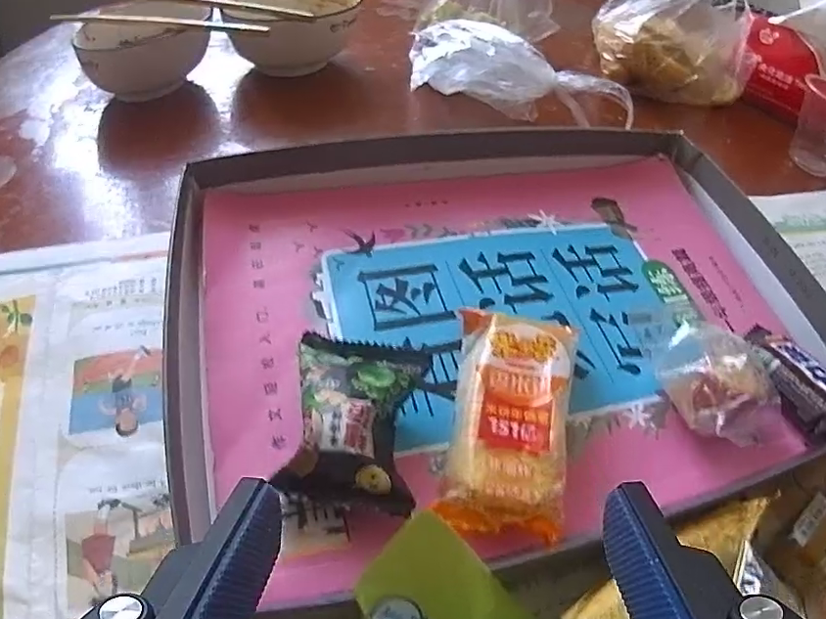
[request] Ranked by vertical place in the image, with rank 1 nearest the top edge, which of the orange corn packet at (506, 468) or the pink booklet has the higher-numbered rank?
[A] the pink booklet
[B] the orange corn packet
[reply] [B] the orange corn packet
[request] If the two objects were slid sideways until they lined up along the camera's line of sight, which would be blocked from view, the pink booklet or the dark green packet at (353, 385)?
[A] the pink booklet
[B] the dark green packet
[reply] [A] the pink booklet
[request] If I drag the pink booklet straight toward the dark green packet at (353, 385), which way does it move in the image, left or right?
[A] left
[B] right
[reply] [A] left
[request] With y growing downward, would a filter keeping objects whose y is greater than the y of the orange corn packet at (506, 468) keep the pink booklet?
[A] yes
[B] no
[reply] [B] no
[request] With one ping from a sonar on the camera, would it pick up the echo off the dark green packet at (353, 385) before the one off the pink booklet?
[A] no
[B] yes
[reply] [B] yes
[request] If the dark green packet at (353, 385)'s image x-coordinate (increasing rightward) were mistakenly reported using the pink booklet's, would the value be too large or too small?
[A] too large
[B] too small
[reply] [A] too large
